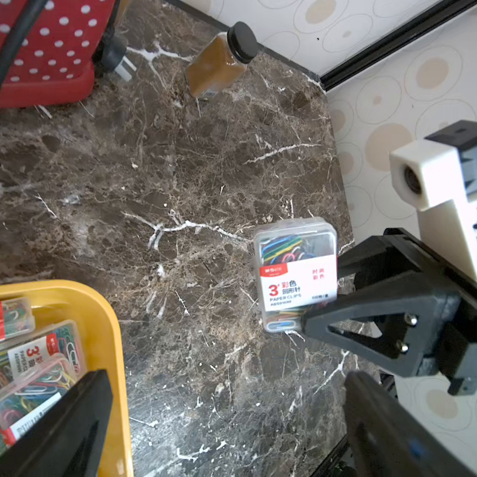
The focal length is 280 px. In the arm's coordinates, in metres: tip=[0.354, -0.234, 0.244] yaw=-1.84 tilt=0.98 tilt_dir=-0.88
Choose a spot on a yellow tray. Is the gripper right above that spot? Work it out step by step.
Yellow tray: pixel (99, 327)
Where the gripper would land: (73, 340)
Gap right in the image ~ 0.014 m
Gap up in the image ~ 0.010 m
Image right, in the arm's axes = (cos(yaw), sin(yaw)) = (cos(-1.84), sin(-1.84)) = (-0.266, -0.964)
Image up, in the arm's axes = (-sin(yaw), cos(yaw)) = (0.964, -0.266)
Move = gap right * image right + gap up * image up = 0.014 * (-0.266, -0.964) + 0.010 * (0.964, -0.266) = (0.006, -0.016) m
Goal = tip + move = (0.354, -0.234) + (0.006, -0.016) = (0.360, -0.250) m
Length of the move = sqrt(0.006**2 + (-0.016)**2) = 0.017 m
Lined up (within 0.02 m)? 0.017 < 0.02, so yes
